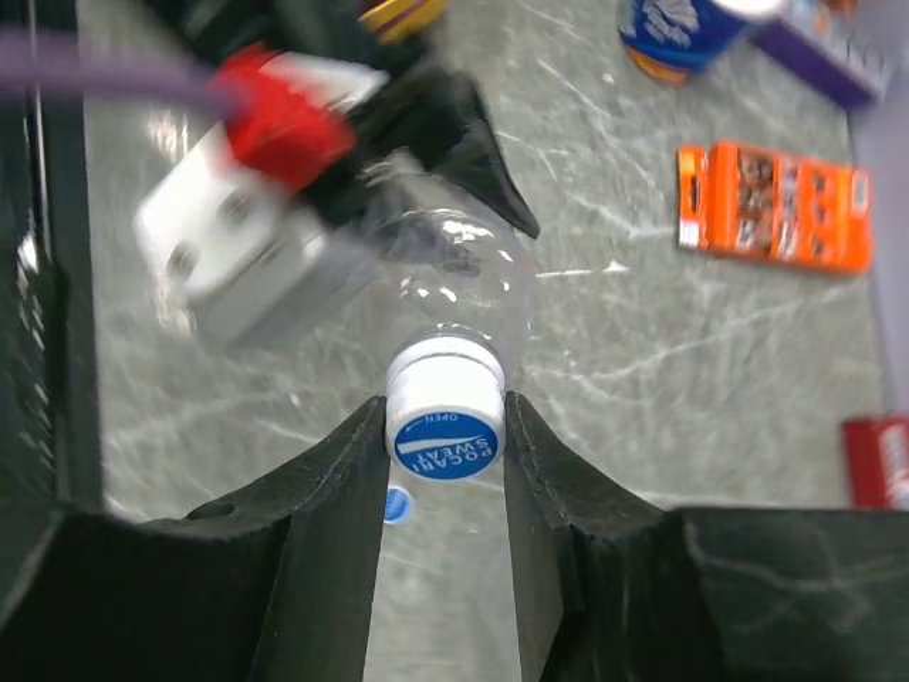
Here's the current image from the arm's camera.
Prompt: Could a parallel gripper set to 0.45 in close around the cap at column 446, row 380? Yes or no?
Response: no

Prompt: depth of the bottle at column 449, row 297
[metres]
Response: It's 0.156 m away.

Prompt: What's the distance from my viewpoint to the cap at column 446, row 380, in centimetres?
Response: Looks like 13.1 cm.

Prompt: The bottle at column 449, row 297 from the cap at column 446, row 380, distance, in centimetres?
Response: About 3.3 cm.

